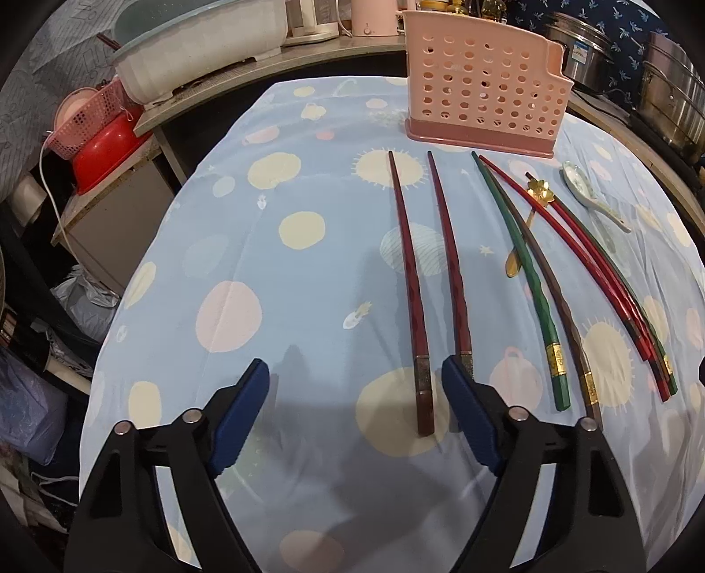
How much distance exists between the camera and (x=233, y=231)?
0.638 ft

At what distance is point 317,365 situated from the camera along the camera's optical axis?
136 millimetres

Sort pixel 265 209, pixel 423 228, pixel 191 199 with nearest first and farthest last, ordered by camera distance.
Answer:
pixel 423 228 → pixel 265 209 → pixel 191 199

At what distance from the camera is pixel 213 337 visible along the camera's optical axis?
0.15 meters

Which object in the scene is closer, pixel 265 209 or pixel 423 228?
pixel 423 228

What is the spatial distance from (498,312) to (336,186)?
0.513ft

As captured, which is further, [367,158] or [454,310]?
[367,158]

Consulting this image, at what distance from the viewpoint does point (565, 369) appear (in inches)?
4.65

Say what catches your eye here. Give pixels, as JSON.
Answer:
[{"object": "grey-green lid", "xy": [165, 20]}, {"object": "red plastic basin", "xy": [106, 152]}]

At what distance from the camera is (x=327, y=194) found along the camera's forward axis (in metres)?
0.21

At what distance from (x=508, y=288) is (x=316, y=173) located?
7.14 inches

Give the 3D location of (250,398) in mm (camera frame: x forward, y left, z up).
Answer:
(90, 38, -42)

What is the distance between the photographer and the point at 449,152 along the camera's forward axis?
23.6 cm

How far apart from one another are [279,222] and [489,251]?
0.502 feet

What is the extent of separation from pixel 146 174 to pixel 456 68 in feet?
1.89

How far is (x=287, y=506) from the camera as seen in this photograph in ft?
0.31

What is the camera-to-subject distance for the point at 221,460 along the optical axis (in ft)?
0.20

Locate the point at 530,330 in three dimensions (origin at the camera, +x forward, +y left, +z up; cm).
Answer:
(13.5, -10.6, -2.6)
